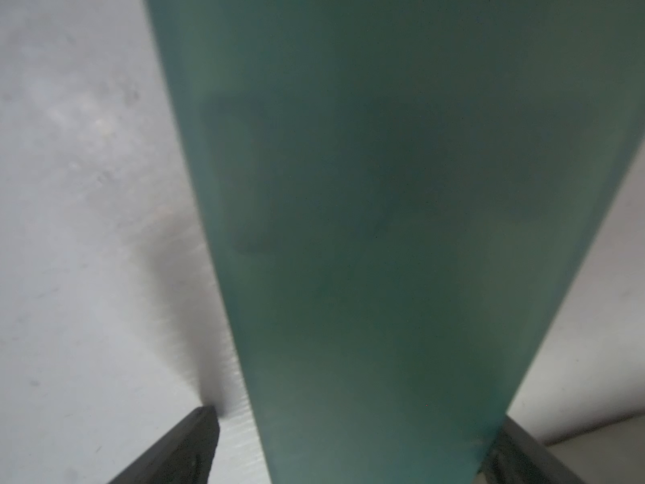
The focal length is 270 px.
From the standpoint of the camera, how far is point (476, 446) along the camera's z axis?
101 millimetres

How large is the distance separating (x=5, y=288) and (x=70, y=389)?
0.127 feet

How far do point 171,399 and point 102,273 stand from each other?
53 mm

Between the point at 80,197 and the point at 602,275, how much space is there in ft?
0.536

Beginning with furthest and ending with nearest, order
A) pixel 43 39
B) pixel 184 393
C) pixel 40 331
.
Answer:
pixel 184 393 > pixel 40 331 > pixel 43 39

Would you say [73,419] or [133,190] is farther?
[73,419]

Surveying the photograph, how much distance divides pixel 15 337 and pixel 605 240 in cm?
18.7

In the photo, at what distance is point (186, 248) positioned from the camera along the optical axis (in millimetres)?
73

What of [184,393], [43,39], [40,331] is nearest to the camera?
[43,39]

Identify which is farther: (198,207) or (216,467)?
(216,467)

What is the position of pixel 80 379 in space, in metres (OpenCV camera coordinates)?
(-0.079, 0.042, 0.085)

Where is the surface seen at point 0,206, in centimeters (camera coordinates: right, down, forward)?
(-7.3, -0.8, 6.0)

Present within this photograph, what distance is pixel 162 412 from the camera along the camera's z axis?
0.326 ft

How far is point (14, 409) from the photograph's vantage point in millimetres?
85

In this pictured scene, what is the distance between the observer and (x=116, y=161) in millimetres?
61

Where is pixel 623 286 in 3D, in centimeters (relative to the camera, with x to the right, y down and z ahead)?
(11.4, 1.6, 10.4)

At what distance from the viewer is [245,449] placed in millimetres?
110

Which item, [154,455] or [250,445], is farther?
[250,445]

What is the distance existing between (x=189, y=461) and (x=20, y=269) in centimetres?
6.5

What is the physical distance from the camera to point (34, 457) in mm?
96

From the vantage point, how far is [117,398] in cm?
9.2

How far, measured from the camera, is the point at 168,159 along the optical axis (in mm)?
63
